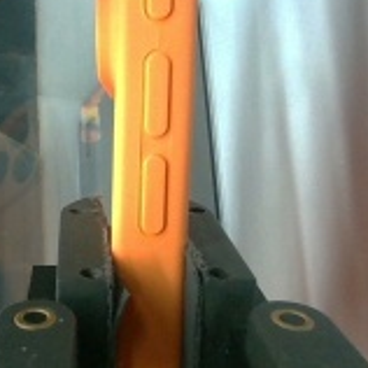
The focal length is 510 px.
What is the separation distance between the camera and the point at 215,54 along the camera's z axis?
21.6 centimetres

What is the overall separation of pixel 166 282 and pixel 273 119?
11.3 centimetres

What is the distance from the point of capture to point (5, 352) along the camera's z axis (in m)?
0.060

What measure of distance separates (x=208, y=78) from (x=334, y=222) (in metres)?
0.089

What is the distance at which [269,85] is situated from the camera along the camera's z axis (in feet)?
0.614

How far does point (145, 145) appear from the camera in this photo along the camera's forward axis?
0.081 m

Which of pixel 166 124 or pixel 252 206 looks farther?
pixel 252 206

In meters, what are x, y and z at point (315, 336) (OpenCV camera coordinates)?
(0.017, 0.021, 0.072)

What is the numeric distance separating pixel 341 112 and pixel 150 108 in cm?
9.3

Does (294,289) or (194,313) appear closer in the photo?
(194,313)

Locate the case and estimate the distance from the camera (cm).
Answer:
(154, 126), 8.0 cm

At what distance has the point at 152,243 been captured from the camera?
81 millimetres

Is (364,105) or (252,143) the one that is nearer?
(364,105)

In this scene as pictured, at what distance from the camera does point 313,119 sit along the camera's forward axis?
0.551 feet

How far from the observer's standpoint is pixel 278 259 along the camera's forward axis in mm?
178

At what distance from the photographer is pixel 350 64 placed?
15.7 centimetres

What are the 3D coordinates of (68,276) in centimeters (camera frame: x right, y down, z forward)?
(-1.8, 1.4, 7.6)
